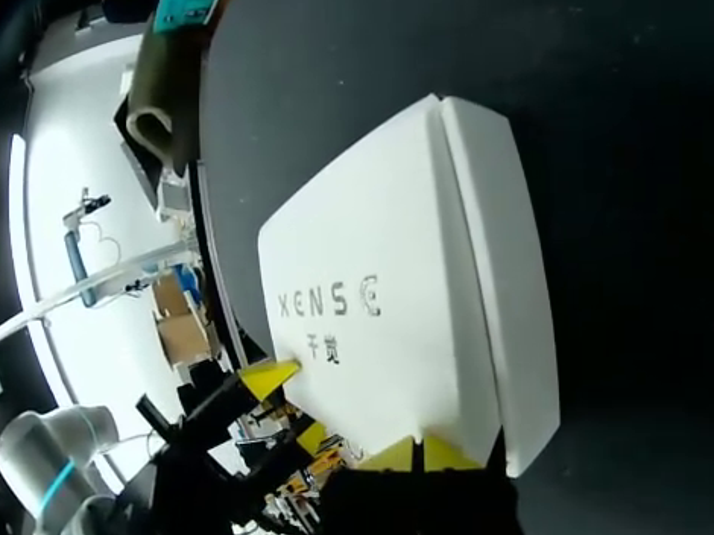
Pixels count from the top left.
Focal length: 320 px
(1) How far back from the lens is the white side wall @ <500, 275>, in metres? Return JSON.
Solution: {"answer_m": 0.093}
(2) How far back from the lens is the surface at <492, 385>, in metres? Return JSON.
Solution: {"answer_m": 0.089}
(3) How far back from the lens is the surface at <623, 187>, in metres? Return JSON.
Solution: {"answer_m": 0.078}
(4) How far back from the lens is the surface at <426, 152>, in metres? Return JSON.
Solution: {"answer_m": 0.094}
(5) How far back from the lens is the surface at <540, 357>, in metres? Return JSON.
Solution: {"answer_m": 0.102}
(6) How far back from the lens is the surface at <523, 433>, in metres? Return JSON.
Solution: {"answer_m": 0.091}
